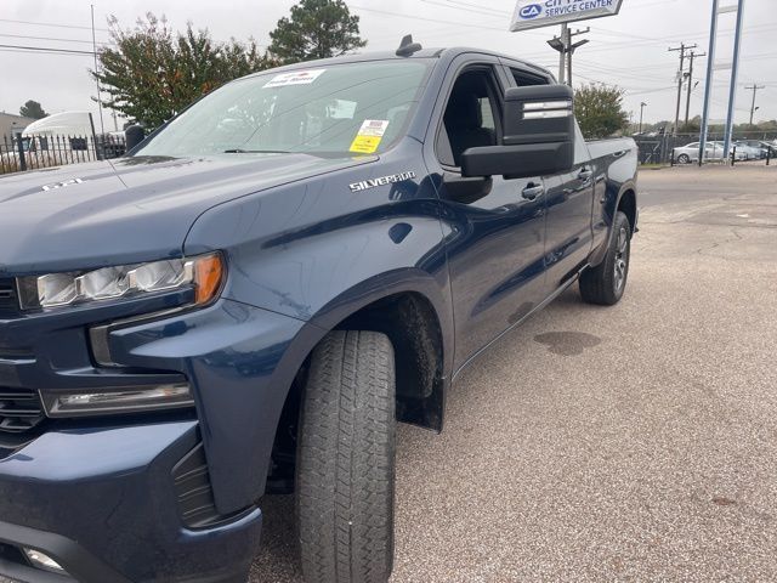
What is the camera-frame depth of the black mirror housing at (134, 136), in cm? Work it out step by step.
Opposite edges: (130, 125), (130, 150)
Physical span parallel to the image plane ≈ 15.9 cm
Span in pixels = 150 - 125 = 25 px
Focal length ≈ 610 px
Distance = focal length * physical span / span in pixels = 610 * 15.9 / 25 = 388.0 cm
